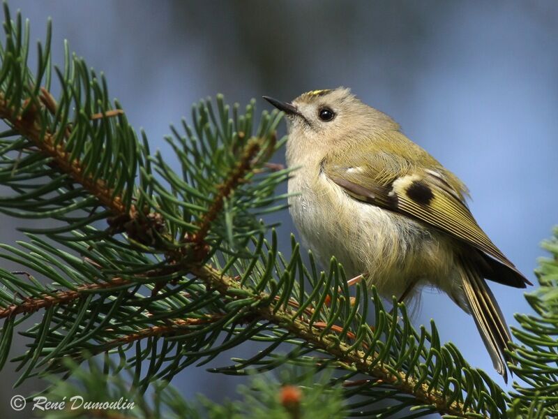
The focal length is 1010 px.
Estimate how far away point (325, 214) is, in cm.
22.3
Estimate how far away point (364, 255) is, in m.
0.22
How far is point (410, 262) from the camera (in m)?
0.23
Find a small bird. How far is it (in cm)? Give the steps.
Pixel: (389, 211)
Opposite edges: (264, 98), (510, 336)
Apparent size = √((510 − 264)² + (336 − 98)²) = 342 px
Physical size ≈ 7.8 cm
Depth = focal length × physical size ÷ apparent size = 1010 × 7.8 ÷ 342 = 23.0 cm
